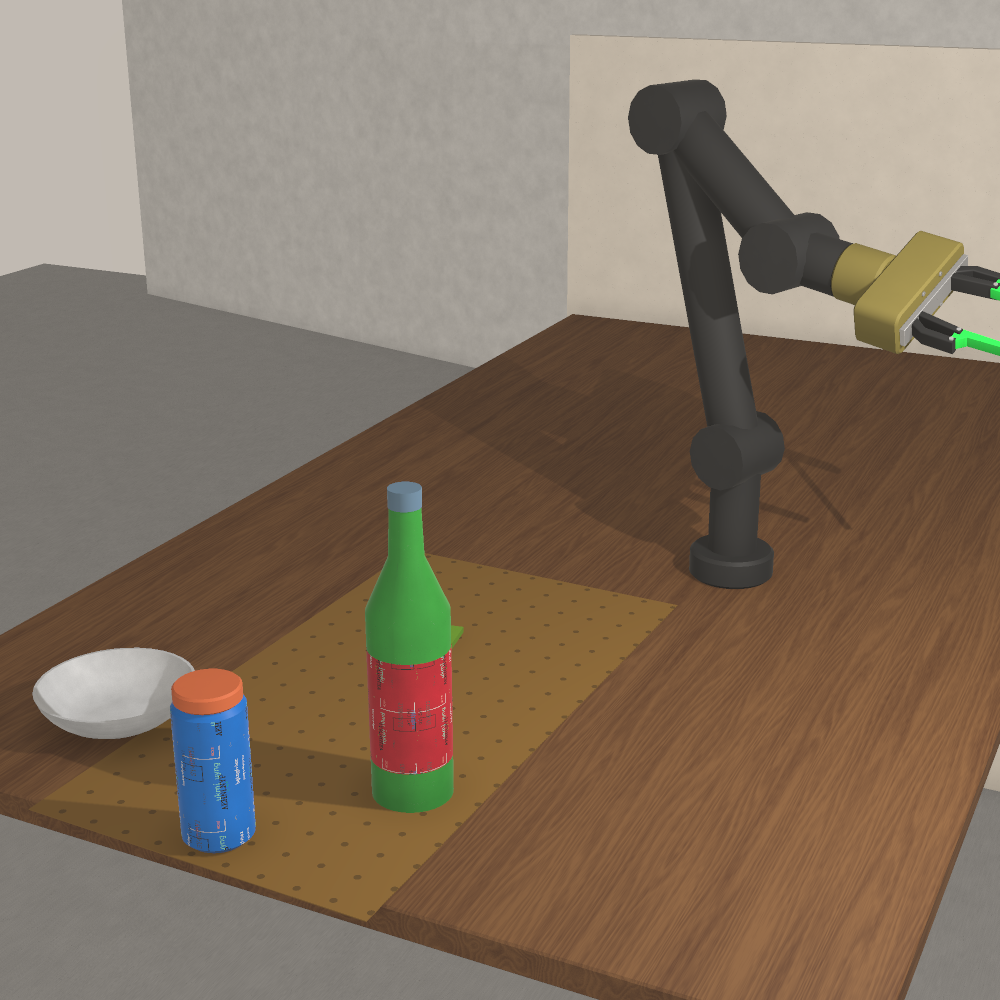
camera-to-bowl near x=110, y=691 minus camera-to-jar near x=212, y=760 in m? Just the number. 0.30
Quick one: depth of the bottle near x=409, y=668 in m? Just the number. 1.36
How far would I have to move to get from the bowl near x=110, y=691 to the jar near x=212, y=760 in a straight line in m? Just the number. 0.34
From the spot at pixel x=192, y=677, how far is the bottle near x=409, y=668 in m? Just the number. 0.19
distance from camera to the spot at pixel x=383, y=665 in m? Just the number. 1.36
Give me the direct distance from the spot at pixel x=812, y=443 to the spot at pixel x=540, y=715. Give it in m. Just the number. 0.95
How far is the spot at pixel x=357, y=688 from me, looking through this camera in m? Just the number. 1.63
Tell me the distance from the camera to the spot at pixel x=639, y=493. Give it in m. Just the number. 2.17
